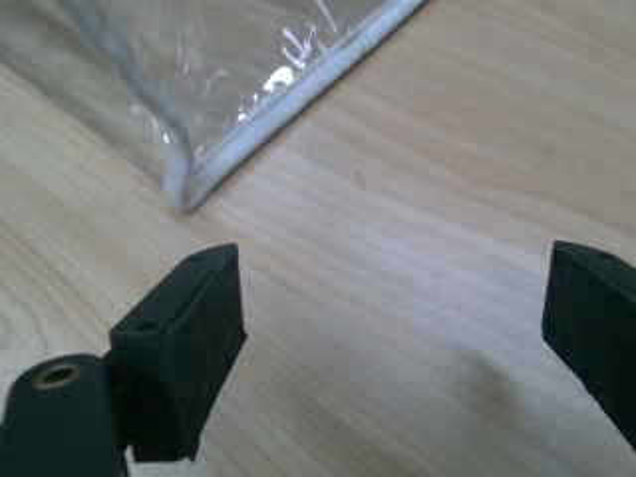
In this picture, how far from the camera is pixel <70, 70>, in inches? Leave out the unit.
8
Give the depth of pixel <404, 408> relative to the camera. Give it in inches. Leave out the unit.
4
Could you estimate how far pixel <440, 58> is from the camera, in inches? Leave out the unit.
7
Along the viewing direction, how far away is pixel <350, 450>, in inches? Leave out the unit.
4
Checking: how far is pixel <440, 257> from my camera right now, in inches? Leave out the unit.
5
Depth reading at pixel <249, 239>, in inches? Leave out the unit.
6
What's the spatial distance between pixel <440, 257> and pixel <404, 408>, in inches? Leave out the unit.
2
